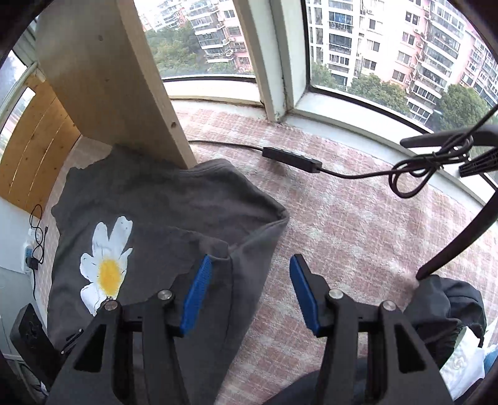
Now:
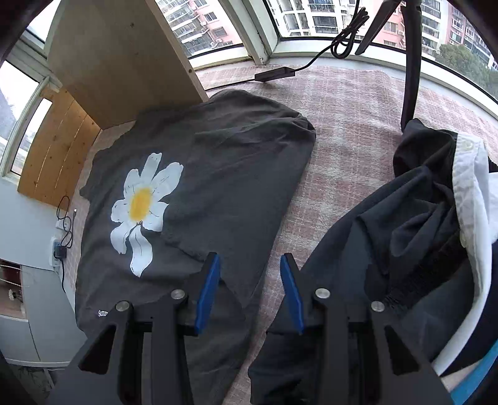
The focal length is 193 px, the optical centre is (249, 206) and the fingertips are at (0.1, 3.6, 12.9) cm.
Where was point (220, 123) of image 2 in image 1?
[204, 218]
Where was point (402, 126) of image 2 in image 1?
[418, 274]
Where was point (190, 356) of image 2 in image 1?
out of view
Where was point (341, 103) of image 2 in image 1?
[365, 227]
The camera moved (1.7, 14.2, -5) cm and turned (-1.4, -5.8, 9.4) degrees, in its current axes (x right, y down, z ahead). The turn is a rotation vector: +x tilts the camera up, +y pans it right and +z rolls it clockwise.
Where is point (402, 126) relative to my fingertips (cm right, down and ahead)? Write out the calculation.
In image 1: (418, 274)
Lens distortion: too large to triangulate
Estimated depth ≈ 16.5 cm
Right of the camera ≈ 18.9 cm
Down from the camera ≈ -9.8 cm
From the fingertips = (right, down, depth) - fingertips = (18.9, -9.8, 16.5) - (0.1, 3.6, 12.9) = (18.8, -13.4, 3.6) cm
Between the fingers? no
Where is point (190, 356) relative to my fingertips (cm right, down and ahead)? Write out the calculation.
In image 1: out of view, so can't triangulate
Estimated depth ≈ 18.2 cm
Right of the camera ≈ -7.4 cm
Down from the camera ≈ 19.2 cm
From the fingertips = (right, down, depth) - fingertips = (-7.4, 19.2, 18.2) - (0.1, 3.6, 12.9) = (-7.5, 15.6, 5.3) cm
Between the fingers? no
